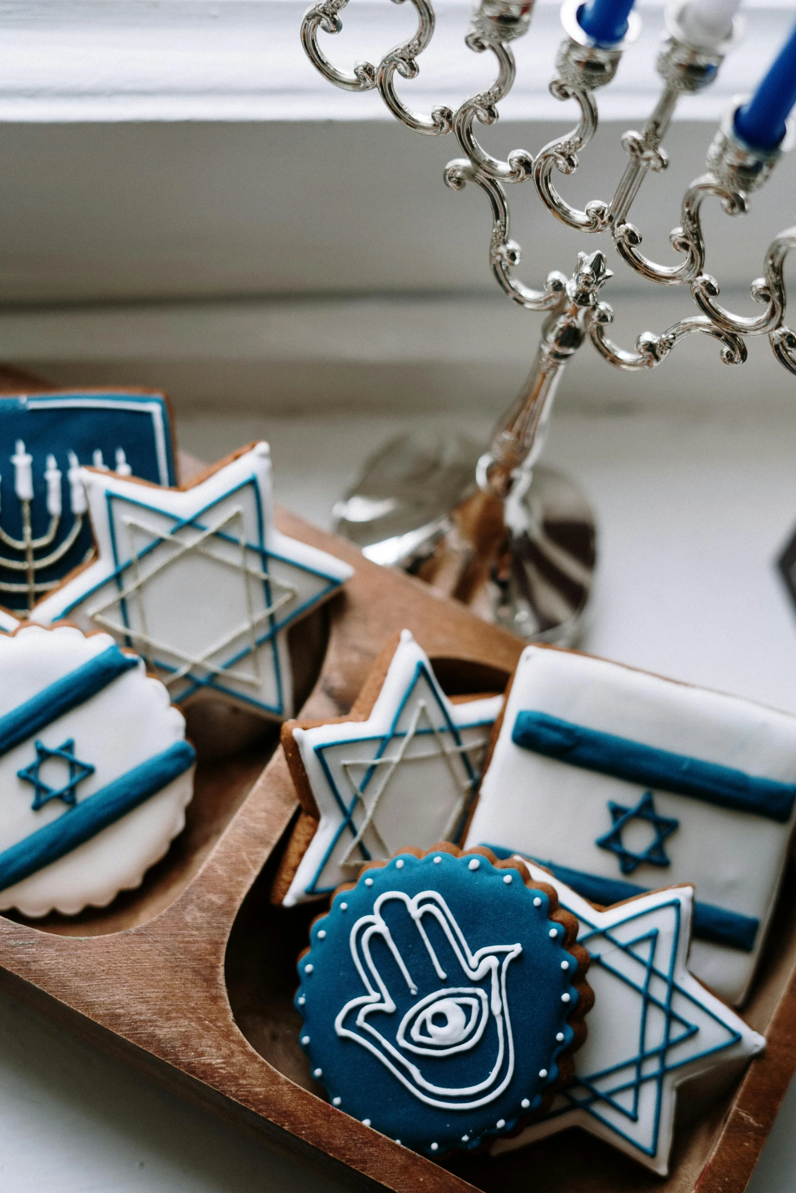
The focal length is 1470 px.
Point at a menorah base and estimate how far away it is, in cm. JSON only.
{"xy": [475, 534], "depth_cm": 45.5}
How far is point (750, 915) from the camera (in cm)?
38.9
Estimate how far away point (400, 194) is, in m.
0.45
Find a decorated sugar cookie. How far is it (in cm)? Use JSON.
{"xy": [198, 582], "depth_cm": 40.0}
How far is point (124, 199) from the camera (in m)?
0.44
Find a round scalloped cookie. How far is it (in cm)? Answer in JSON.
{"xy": [442, 997], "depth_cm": 36.2}
